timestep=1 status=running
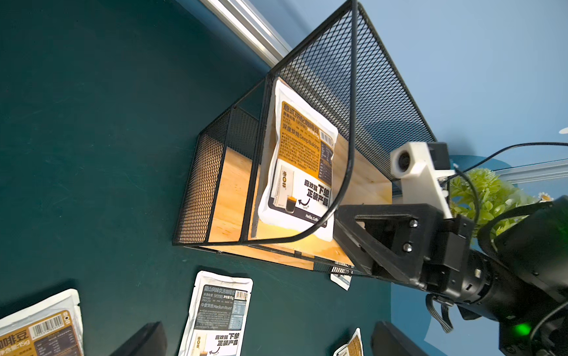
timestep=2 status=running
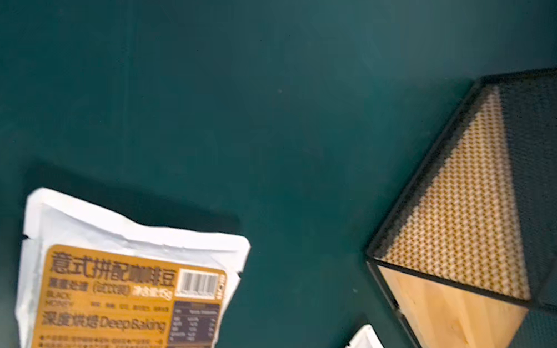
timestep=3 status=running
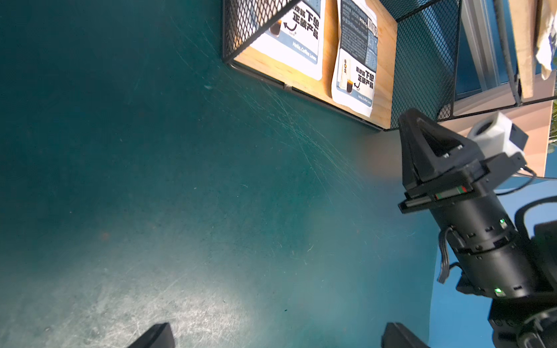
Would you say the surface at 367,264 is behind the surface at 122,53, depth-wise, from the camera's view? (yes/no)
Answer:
Yes.
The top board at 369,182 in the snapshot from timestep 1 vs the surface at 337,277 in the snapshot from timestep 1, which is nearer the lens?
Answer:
Of the two, the top board at 369,182 in the snapshot from timestep 1 and the surface at 337,277 in the snapshot from timestep 1, the one nearest the camera is the top board at 369,182 in the snapshot from timestep 1.
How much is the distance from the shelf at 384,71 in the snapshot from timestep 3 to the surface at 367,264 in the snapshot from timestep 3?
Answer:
The distance from the shelf at 384,71 in the snapshot from timestep 3 to the surface at 367,264 in the snapshot from timestep 3 is 276mm.
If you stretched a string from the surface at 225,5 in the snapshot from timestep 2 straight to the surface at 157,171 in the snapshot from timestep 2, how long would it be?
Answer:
A string stretched from the surface at 225,5 in the snapshot from timestep 2 to the surface at 157,171 in the snapshot from timestep 2 would measure 71mm.
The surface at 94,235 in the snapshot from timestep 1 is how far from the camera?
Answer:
Relative to the camera, the surface at 94,235 in the snapshot from timestep 1 sits at a depth of 221mm.
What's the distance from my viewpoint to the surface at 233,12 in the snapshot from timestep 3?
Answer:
The distance between the lens and the surface at 233,12 in the snapshot from timestep 3 is 187mm.
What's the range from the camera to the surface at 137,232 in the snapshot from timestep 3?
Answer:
The camera is separated from the surface at 137,232 in the snapshot from timestep 3 by 151mm.
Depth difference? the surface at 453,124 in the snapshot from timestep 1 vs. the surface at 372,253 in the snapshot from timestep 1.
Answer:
The front-to-back separation from the surface at 372,253 in the snapshot from timestep 1 back to the surface at 453,124 in the snapshot from timestep 1 is 370mm.
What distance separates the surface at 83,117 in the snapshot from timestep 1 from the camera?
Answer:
The depth of the surface at 83,117 in the snapshot from timestep 1 is 234mm.
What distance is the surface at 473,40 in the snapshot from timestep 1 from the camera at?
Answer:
The camera sees the surface at 473,40 in the snapshot from timestep 1 at a depth of 388mm.
